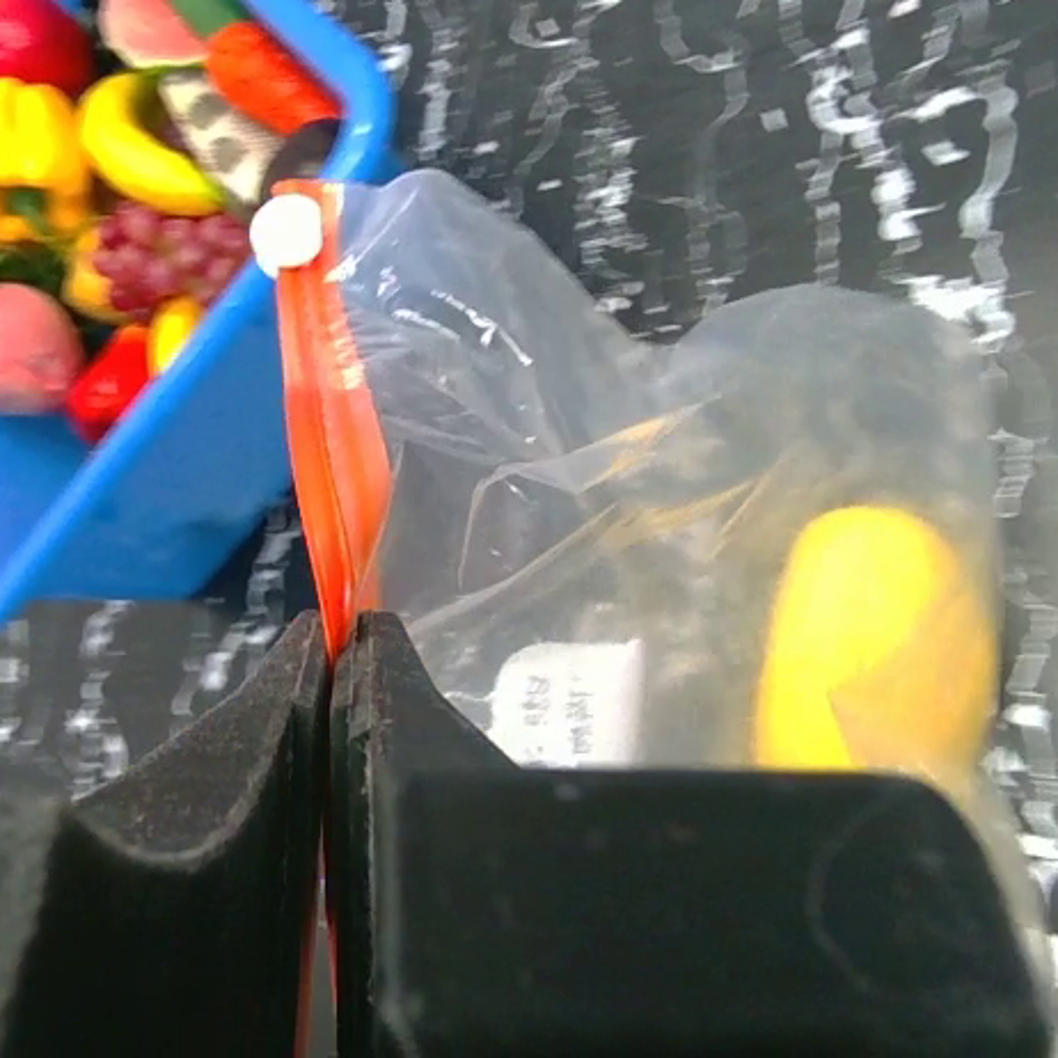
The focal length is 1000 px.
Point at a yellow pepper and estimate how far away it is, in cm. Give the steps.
Location: (24, 182)
Edge pixels: (19, 81), (19, 241)
Size in the image = 241 - 81 = 160 px
Real size ≈ 8.8 cm
Depth = focal length * real size / size in the image = 1000 * 8.8 / 160 = 55.0 cm
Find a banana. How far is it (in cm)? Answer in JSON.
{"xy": [145, 170], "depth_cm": 52.4}
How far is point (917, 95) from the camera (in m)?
0.37
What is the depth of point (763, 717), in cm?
31.6
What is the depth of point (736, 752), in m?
0.32
